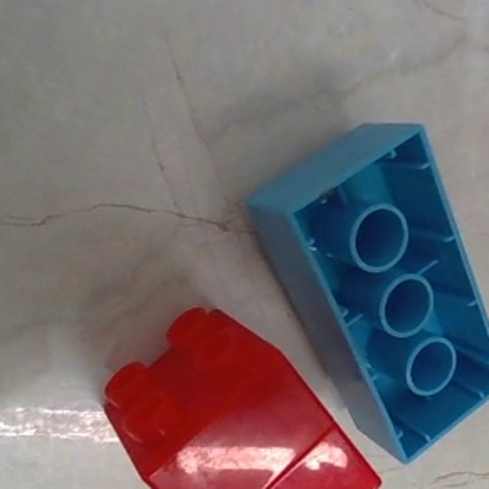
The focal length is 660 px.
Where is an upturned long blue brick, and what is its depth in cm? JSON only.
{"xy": [380, 286], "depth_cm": 12.9}
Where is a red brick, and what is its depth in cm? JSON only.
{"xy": [237, 459], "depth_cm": 11.4}
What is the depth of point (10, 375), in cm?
12.5
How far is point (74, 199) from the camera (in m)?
0.12
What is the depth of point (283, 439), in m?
0.12
